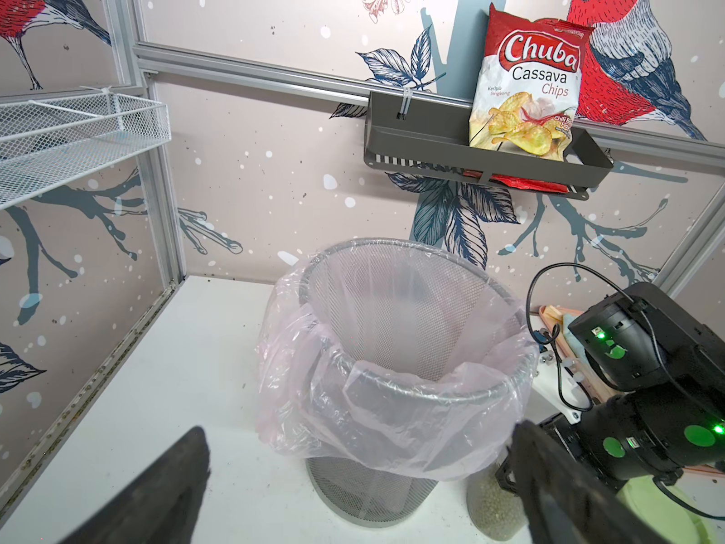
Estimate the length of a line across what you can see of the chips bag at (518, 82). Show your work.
True size ≈ 16.1 cm
Opposite edges: (479, 75), (578, 94)
Size in the image = √((578 − 479)² + (94 − 75)²) = 101 px
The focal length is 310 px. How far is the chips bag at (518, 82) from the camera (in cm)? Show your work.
Distance from the camera = focal length × true size / size in the image = 310 × 16.1 / 101 = 49.4 cm
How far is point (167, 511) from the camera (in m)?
0.077
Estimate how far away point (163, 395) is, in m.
0.475
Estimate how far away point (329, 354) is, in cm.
23.1
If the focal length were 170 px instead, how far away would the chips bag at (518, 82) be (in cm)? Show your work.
Distance from the camera = focal length × true size / size in the image = 170 × 16.1 / 101 = 27.1 cm
